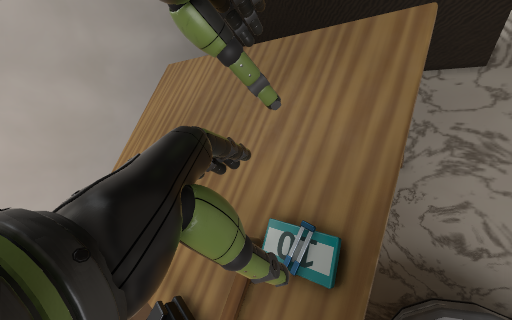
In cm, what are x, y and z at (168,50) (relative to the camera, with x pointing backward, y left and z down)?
(-128.2, 54.6, -68.3)

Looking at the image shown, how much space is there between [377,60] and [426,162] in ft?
2.410

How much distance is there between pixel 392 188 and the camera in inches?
12.91

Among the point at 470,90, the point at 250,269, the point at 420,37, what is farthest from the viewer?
the point at 470,90

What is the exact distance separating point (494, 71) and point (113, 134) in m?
1.859

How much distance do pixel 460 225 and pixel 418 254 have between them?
18.6 cm

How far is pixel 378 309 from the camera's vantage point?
81.6 centimetres

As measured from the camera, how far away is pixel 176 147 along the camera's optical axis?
0.353ft

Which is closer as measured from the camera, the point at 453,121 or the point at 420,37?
the point at 420,37

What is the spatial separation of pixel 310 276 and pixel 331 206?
0.390 ft

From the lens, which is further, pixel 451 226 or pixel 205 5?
pixel 451 226

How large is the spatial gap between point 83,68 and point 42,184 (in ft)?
1.893

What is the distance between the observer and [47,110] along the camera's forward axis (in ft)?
3.026

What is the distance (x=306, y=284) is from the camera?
34.0cm

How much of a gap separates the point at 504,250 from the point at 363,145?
0.803 m

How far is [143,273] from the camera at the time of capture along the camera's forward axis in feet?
0.218

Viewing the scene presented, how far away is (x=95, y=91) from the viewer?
1.041 metres

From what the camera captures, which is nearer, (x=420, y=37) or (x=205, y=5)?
(x=205, y=5)

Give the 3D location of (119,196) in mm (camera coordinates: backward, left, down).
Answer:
(-71, 47, 13)

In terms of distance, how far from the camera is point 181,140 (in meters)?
0.115

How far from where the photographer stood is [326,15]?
97.1 centimetres

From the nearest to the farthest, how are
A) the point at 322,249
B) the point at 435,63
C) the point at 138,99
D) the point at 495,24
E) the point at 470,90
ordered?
the point at 322,249 → the point at 495,24 → the point at 470,90 → the point at 435,63 → the point at 138,99

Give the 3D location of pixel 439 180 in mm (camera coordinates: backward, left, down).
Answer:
(-863, -770, 86)
